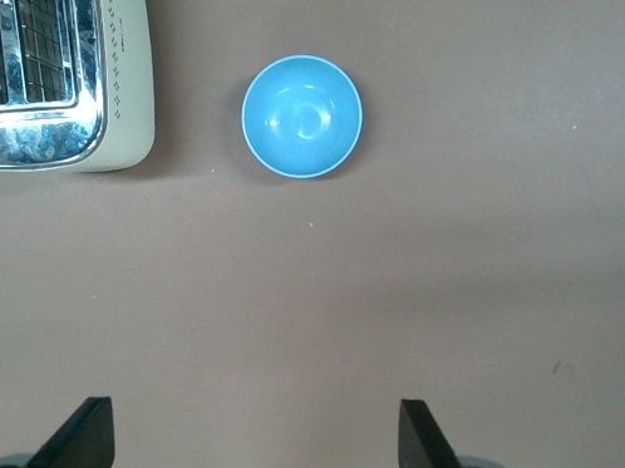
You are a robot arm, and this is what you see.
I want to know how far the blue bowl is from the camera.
~583 mm

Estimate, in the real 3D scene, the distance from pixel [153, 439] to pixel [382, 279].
~380 mm

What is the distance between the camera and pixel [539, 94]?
~607 mm

